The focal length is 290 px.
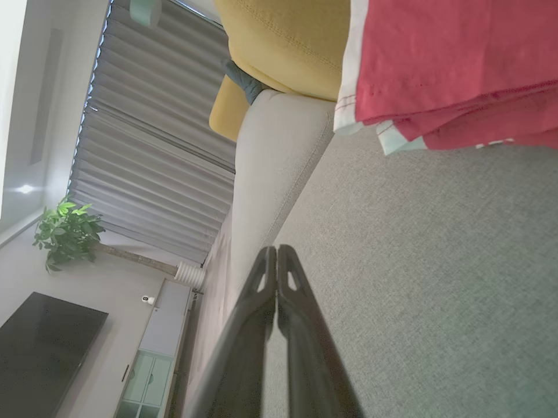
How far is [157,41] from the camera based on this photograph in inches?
131.77

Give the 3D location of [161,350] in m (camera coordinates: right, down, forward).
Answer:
(-1.048, 1.263, 2.420)

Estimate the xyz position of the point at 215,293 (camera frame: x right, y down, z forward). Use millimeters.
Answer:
(-619, 823, 2715)

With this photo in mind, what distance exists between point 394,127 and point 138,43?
402.9cm

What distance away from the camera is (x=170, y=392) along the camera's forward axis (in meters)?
2.158

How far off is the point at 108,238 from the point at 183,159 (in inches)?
60.42

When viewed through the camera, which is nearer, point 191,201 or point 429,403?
point 429,403

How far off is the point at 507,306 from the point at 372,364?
0.090 meters

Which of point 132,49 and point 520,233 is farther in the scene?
point 132,49

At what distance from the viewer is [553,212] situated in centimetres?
13.0

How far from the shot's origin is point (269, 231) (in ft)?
2.254

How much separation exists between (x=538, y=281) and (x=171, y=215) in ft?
14.320

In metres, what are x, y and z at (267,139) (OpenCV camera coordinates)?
(-0.044, -0.250, 1.061)

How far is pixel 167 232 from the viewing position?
13.926 ft

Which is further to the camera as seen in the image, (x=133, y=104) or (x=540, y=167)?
(x=133, y=104)

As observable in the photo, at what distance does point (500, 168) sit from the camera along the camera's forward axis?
161mm

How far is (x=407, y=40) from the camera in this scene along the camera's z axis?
152 millimetres

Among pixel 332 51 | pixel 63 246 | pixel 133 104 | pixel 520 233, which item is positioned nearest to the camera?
pixel 520 233

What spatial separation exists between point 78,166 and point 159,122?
1254mm

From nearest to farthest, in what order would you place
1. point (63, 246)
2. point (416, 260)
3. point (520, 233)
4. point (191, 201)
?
point (520, 233) → point (416, 260) → point (63, 246) → point (191, 201)

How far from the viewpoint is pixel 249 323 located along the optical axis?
0.068 meters

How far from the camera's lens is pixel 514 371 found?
0.119 meters

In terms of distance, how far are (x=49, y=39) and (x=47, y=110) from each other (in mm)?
795
